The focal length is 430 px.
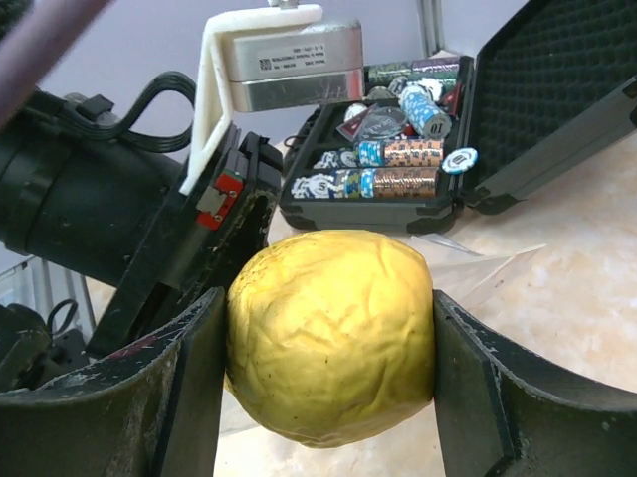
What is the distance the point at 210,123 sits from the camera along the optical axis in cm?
13.2

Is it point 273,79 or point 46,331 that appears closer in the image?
point 273,79

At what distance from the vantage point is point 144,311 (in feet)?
0.525

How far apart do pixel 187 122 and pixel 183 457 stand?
0.659 m

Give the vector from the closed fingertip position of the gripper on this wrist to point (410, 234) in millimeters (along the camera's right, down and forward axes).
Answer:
(100, -27, 337)

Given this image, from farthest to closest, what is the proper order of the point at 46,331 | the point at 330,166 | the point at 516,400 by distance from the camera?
1. the point at 330,166
2. the point at 46,331
3. the point at 516,400

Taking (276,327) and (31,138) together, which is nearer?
(276,327)

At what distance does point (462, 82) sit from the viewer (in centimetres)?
57.0

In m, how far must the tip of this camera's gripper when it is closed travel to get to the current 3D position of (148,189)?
0.077

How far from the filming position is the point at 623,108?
0.998 ft

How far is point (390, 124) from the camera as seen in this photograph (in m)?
0.540

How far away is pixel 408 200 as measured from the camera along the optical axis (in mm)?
457

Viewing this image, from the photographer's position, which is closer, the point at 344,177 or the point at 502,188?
the point at 502,188

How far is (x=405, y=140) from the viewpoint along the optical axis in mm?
504

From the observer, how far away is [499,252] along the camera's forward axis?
439 mm

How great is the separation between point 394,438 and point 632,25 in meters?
0.388

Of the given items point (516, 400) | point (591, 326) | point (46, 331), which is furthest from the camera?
point (46, 331)

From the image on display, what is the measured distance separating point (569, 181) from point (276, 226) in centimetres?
36.0

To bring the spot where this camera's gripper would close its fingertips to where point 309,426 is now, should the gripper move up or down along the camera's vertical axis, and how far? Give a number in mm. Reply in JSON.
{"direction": "down", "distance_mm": 28}

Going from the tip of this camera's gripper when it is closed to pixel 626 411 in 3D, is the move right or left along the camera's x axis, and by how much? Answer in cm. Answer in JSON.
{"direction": "right", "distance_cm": 2.7}

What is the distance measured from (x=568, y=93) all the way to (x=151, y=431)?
17.24 inches

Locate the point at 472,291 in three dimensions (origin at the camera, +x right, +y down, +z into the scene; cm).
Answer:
(15.3, 5.3, 41.7)

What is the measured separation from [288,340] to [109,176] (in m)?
0.091

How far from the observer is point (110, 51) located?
0.586 meters

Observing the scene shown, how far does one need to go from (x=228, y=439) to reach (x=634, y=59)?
1.494 ft

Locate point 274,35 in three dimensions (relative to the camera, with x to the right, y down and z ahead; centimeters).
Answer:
(-1.2, -5.8, 12.3)

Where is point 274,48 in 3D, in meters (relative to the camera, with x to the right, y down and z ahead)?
(-0.013, -0.055, 0.125)
